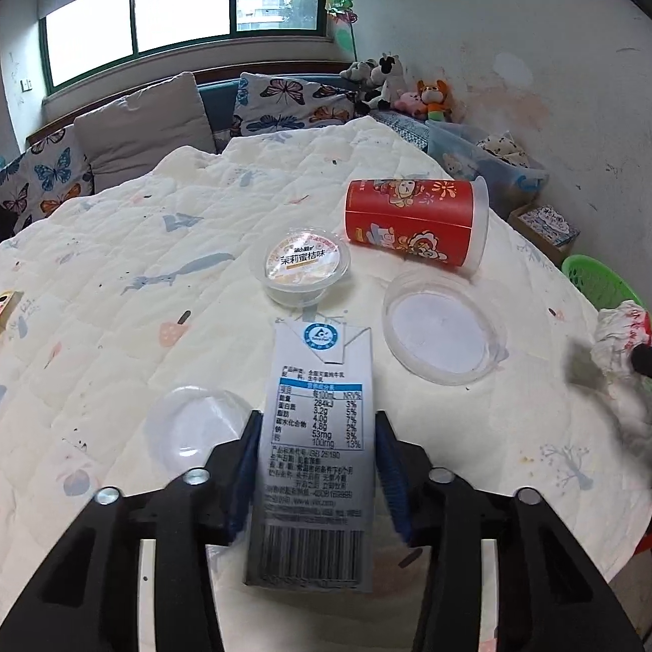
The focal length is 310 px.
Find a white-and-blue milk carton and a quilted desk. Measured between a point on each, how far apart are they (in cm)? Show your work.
White-and-blue milk carton: pixel (316, 446), depth ≈ 10.3 cm
Quilted desk: pixel (116, 301), depth ≈ 22.7 cm
Gap across the image ≈ 18.7 cm
Depth gap = 22.7 − 10.3 = 12.4 cm
Distance = √(gap across the image² + depth gap²) = √(18.7² + 12.4²) = 22.4 cm
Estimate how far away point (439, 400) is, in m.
0.183
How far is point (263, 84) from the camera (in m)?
1.059
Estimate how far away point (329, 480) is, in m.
0.096
